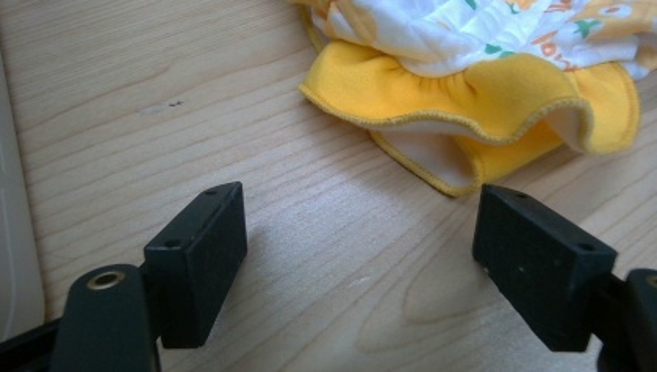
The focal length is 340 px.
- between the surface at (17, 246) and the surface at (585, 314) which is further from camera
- The surface at (17, 246).
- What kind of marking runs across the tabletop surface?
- The tabletop has a light wood-grain pattern of fine lines.
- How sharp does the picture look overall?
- Slightly soft and a bit grainy.
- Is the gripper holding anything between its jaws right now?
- No, there is nothing between the jaws.
